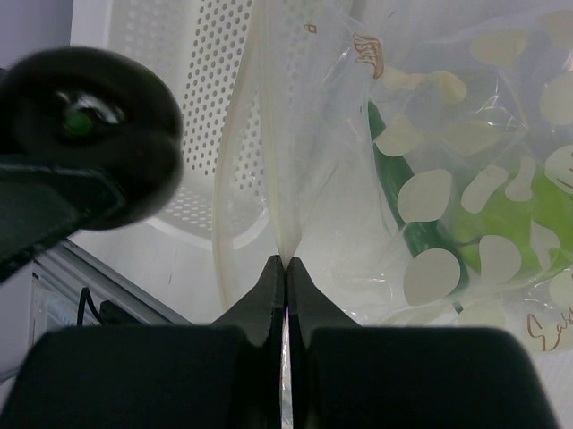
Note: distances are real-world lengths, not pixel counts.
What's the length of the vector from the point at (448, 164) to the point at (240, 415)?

roughly 28.8 centimetres

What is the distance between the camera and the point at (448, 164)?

roughly 28.6 centimetres

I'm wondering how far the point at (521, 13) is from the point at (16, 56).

roughly 61.9 centimetres

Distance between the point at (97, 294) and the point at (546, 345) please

roughly 57.8 centimetres

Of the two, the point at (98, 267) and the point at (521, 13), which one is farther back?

the point at (98, 267)

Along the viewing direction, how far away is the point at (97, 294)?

roughly 55.0 centimetres

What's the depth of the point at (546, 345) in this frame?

roughly 27.1 centimetres

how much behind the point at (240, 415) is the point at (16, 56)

roughly 45.7 centimetres

